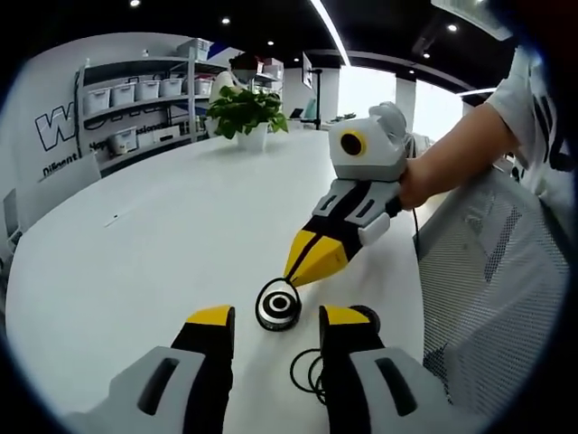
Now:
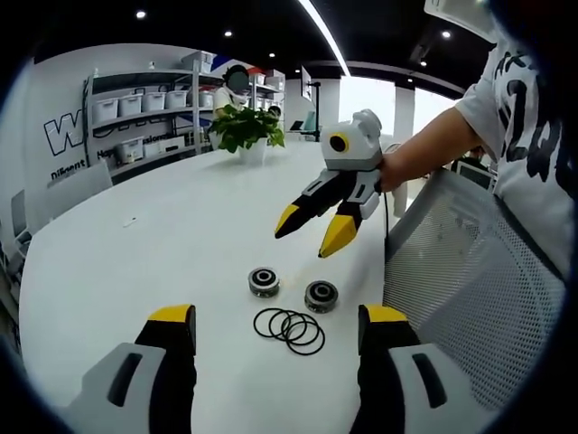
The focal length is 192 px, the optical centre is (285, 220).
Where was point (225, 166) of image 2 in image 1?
[222, 154]
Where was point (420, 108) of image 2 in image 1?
[420, 100]
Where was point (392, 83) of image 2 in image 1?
[393, 74]
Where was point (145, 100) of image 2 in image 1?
[139, 89]
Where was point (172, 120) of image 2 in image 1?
[166, 109]
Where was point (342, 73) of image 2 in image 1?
[342, 63]
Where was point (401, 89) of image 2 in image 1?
[402, 81]
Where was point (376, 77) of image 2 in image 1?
[376, 67]
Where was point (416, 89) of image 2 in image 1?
[417, 81]
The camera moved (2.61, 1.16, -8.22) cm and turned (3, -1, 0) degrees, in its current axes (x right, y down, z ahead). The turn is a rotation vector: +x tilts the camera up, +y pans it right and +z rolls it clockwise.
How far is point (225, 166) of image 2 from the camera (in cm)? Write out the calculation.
Same point in image 1: (222, 154)
Lens distortion: too large to triangulate
Depth: about 86.8 cm
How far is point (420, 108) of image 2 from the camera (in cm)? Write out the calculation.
Same point in image 1: (420, 100)
Lens distortion: too large to triangulate
Depth: about 358.5 cm
